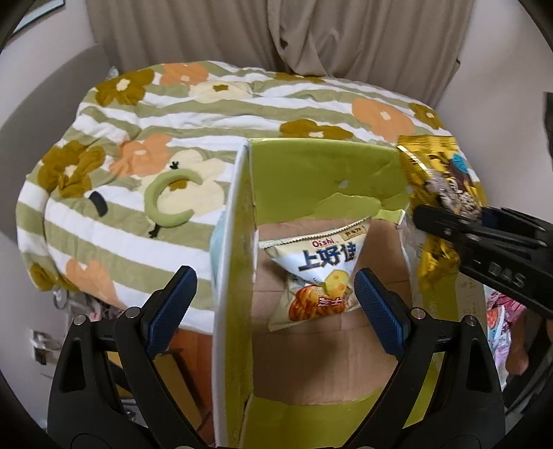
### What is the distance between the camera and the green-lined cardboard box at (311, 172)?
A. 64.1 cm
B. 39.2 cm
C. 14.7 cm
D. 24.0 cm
D

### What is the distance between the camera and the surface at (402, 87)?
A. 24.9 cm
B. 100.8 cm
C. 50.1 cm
B

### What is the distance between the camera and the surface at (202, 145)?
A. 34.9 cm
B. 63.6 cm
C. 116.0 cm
B

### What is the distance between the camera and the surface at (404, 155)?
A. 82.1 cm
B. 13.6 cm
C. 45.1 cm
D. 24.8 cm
B

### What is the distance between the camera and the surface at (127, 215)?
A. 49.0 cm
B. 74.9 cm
A

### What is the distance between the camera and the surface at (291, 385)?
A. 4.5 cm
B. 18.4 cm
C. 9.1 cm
B

